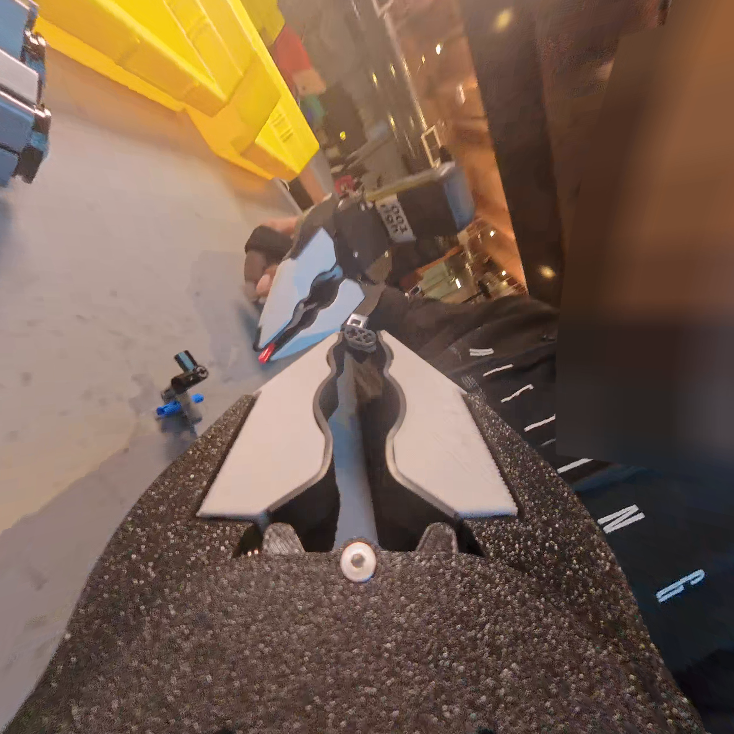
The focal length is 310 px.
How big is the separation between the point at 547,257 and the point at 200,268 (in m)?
5.117

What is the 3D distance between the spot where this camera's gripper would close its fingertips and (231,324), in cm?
12.5

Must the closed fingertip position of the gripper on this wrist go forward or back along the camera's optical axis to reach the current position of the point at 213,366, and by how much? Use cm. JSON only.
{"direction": "forward", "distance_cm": 3.5}

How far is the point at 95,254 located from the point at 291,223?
5.40 inches

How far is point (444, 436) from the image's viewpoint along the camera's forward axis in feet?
0.269

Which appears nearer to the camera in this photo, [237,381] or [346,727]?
[346,727]

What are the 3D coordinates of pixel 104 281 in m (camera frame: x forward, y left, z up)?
(0.149, 0.127, 0.041)

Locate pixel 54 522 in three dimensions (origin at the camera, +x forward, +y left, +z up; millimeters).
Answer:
(93, 95, -47)

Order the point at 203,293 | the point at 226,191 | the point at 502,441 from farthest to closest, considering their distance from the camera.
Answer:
1. the point at 226,191
2. the point at 203,293
3. the point at 502,441

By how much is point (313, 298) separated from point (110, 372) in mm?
153

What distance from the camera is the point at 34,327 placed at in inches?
4.46

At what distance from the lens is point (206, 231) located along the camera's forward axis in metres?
0.259

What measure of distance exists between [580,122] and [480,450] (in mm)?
4483

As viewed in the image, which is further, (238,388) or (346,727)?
(238,388)

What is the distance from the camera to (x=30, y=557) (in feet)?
0.280

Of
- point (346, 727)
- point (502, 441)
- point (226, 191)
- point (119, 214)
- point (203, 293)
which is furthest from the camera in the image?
point (226, 191)

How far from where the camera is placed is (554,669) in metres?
0.041

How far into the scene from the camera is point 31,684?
0.076m

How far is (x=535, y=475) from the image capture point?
72 mm

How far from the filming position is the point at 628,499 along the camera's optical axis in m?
0.246

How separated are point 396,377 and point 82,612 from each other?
86 mm

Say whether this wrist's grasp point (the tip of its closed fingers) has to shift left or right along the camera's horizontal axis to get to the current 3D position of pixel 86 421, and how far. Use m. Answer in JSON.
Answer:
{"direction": "left", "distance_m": 0.103}

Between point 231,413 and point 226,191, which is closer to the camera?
point 231,413

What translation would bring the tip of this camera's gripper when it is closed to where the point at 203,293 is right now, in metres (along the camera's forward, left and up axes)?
(0.063, 0.114, 0.037)

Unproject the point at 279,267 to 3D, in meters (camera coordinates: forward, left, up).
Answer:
(0.209, 0.059, 0.068)

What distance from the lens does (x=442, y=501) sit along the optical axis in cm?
6.6

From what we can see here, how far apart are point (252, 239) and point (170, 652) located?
9.49 inches
